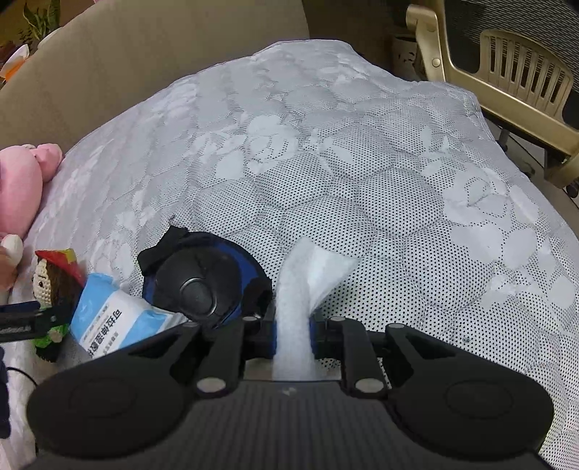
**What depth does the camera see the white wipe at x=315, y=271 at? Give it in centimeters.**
13.8 centimetres.

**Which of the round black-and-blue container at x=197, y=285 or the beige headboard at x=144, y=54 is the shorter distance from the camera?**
The round black-and-blue container.

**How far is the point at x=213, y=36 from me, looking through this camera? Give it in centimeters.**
49.7 centimetres.

